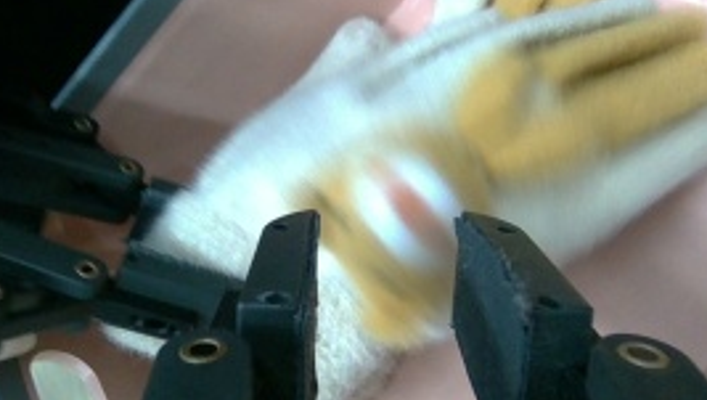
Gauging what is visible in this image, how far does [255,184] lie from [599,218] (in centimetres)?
9.2

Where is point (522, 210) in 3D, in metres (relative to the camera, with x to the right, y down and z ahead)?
(0.042, 0.003, 0.146)

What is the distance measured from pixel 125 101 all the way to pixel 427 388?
0.146 m

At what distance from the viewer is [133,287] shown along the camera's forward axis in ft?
0.485

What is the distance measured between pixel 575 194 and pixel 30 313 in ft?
0.450

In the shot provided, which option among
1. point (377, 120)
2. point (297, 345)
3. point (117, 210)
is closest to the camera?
point (297, 345)

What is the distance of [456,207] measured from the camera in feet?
0.452

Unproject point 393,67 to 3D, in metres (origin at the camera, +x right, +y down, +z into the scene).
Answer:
(0.011, -0.038, 0.166)

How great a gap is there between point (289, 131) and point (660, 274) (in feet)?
0.372

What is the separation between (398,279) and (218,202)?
0.188 feet

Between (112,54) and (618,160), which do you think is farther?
(112,54)

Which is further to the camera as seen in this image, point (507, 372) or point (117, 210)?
point (117, 210)

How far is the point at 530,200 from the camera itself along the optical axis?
0.146 metres

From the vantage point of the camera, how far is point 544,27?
0.534ft

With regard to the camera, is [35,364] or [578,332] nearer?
[578,332]

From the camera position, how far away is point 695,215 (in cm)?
16.9

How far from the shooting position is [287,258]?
0.083 meters

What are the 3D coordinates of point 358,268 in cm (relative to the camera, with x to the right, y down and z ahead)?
(0.1, 1.7, 14.0)

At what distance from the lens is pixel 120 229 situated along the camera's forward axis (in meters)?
0.183

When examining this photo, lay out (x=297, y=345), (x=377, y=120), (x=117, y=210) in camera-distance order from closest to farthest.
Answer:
(x=297, y=345)
(x=377, y=120)
(x=117, y=210)

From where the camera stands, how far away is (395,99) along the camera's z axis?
155 mm

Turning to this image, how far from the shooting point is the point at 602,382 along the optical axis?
0.066m
